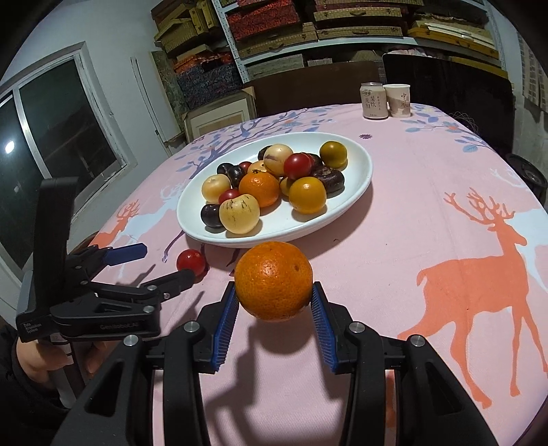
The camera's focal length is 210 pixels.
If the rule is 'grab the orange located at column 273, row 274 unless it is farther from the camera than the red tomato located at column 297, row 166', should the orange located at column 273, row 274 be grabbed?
Yes

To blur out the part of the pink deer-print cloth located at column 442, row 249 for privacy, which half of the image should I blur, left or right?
Right

